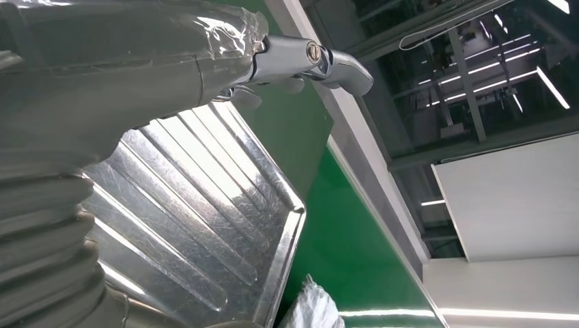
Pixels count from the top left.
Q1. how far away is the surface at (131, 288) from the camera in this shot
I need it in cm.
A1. 23.3cm

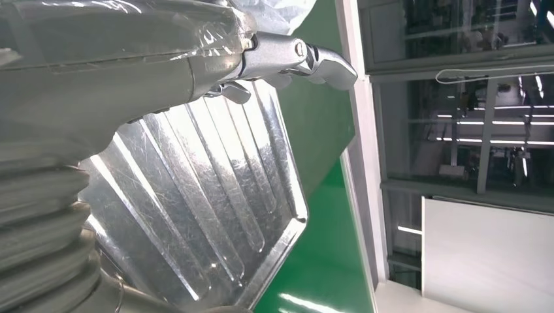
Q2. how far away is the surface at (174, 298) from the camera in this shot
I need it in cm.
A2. 25.4cm

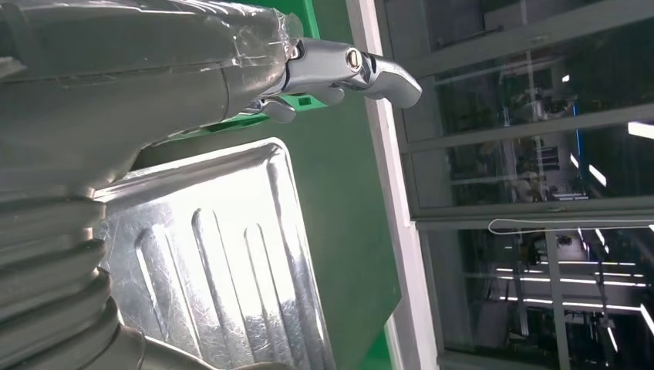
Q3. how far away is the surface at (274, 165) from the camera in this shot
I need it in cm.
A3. 30.6cm

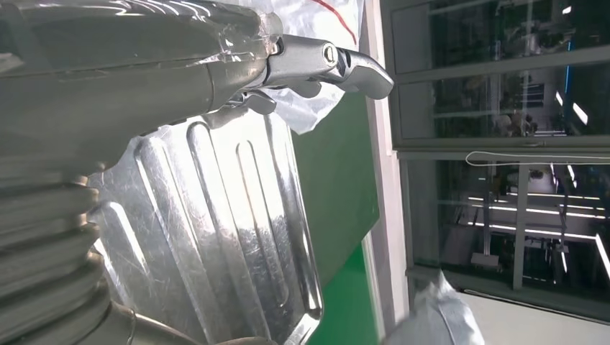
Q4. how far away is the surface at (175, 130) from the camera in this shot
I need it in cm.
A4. 23.1cm

